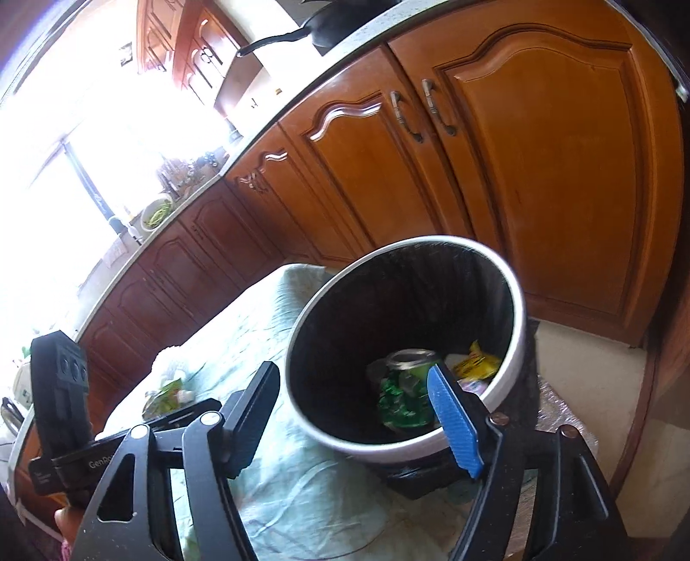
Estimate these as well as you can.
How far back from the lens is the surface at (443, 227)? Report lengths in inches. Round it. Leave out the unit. 22
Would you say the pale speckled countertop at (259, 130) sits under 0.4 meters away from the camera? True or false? False.
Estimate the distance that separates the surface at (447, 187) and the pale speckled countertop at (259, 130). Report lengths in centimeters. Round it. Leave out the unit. 62
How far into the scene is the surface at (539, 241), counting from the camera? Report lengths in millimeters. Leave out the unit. 404
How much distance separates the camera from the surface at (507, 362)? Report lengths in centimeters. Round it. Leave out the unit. 12
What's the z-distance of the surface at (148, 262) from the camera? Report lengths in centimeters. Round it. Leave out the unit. 116
